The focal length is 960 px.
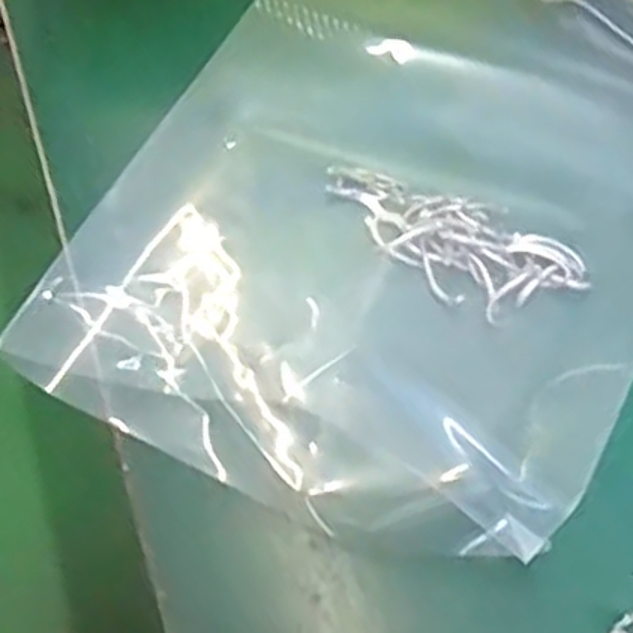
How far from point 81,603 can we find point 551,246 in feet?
2.614

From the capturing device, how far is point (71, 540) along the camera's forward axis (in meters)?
1.070

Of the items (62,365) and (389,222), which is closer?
(62,365)

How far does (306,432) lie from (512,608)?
9.0cm

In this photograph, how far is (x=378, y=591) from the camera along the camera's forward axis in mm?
339

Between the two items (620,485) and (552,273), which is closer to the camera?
(620,485)

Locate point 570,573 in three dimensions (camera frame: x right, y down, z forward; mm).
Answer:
(84, 85, 344)

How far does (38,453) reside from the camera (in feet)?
3.628

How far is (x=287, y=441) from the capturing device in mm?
367

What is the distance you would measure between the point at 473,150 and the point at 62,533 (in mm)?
796

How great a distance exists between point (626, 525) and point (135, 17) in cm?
31.7

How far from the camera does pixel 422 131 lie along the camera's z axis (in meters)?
0.441

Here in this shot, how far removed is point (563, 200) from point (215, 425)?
0.176 meters

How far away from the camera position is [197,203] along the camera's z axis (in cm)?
40.7

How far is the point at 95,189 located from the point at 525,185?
0.611ft

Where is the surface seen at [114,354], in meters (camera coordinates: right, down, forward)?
(-0.078, 0.015, 0.372)

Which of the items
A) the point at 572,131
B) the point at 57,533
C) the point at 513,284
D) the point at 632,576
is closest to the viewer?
the point at 632,576

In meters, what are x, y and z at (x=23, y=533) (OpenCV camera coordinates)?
(-0.328, 0.242, 1.084)

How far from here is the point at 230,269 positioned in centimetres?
39.6

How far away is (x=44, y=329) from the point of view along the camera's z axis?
1.222ft

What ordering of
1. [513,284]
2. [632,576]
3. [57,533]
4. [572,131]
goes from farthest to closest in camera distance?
[57,533] > [572,131] > [513,284] > [632,576]

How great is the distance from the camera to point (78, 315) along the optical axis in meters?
0.376

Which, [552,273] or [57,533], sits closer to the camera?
[552,273]
